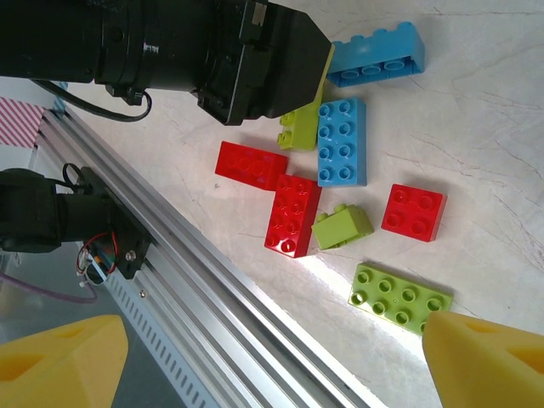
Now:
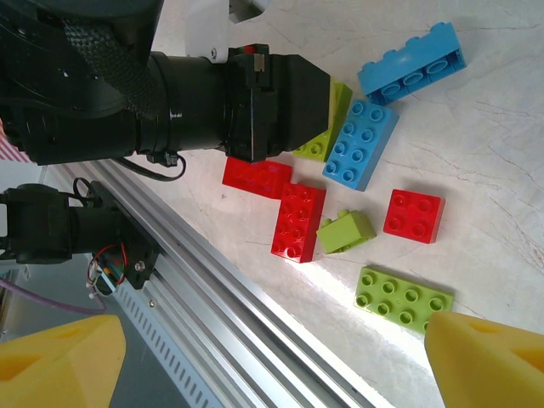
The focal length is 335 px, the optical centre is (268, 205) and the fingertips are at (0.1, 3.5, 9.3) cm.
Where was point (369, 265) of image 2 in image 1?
[365, 262]
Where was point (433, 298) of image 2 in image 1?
[430, 299]
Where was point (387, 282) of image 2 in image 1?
[383, 280]
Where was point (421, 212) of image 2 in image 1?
[421, 209]
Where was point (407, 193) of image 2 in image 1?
[408, 188]
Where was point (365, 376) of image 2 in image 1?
[358, 375]
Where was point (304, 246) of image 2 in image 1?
[299, 240]
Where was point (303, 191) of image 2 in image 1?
[298, 183]
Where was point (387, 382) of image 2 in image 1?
[380, 382]
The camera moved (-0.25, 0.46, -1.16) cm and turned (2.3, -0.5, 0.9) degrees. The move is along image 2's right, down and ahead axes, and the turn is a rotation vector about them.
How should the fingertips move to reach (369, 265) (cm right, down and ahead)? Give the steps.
In image 1: (365, 262)
Lens distortion: small, but the parallax is too slight for a reliable depth
Depth by eye ≈ 25.9 cm
Right of the camera = (x − centre x) × depth ÷ focal length = (369 − 268) × 25.9 ÷ 335 = 7.8 cm
Down from the camera = (y − centre y) × depth ÷ focal length = (265 − 205) × 25.9 ÷ 335 = 4.6 cm
From the fingertips = (right, down, depth) − fingertips = (7.8, 4.6, 25.9) − (0.1, 3.5, 9.3) = (7.7, 1.1, 16.6) cm
Between the fingers? no
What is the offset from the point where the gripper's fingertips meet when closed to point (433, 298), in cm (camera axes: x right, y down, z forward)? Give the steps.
In image 1: (430, 299)
Lens distortion: small
Without the rotation = (430, 299) rotated by (-2.3, 0.5, -0.9) degrees = (437, 311)
Disparity in y = 311 − 298 = 13 px
Pixels from centre = 311 − 205 = 106 px
Depth = (focal length × move down − pixels from centre × move ahead) ÷ disparity = (335 × 0.46 − 106 × (-1.16)) ÷ 13 = (154.1 − (-122.96)) ÷ 13 = 277.06 ÷ 13 = 21.3 cm
Right of the camera = (x − centre x) × depth ÷ focal length = (433 − 268) × 21.3 ÷ 335 = 10.5 cm
Down from the camera = (y − centre y) × depth ÷ focal length = (298 − 205) × 21.3 ÷ 335 = 5.9 cm
From the fingertips = (right, down, depth) − fingertips = (10.5, 5.9, 21.3) − (0.1, 3.5, 9.3) = (10.4, 2.4, 12.0) cm
Between the fingers? no
